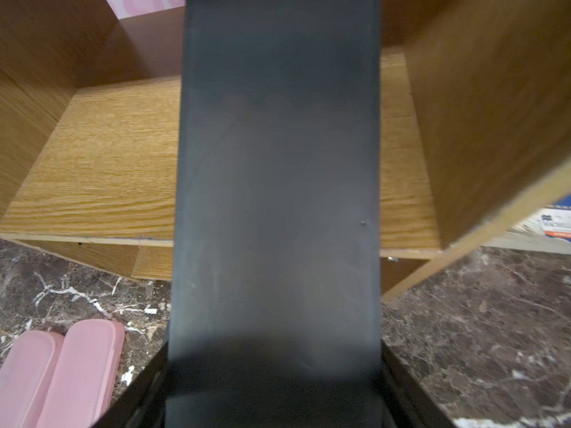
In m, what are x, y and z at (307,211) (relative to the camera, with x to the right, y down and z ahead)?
(0.007, -0.001, 0.080)

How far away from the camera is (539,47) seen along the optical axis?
73 millimetres

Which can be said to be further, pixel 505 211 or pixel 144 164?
pixel 144 164

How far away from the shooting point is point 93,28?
241mm

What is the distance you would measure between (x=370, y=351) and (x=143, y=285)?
328 mm

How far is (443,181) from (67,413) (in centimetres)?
40.6

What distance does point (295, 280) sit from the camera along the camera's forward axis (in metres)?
0.079

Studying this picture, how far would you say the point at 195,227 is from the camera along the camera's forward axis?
0.257ft

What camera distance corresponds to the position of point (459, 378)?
0.795ft

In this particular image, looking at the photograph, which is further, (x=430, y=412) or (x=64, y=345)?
(x=64, y=345)

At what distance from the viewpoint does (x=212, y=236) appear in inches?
3.11

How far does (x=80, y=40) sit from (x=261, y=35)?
0.885 ft

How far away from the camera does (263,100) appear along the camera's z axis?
0.266ft

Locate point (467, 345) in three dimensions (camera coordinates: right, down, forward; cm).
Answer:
(17.7, 12.0, 25.2)

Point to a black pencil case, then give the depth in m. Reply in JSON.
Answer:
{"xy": [276, 167], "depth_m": 0.080}

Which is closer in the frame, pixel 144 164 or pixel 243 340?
pixel 243 340

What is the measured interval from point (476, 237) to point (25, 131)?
0.312 meters

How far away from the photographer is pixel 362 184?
8.1cm
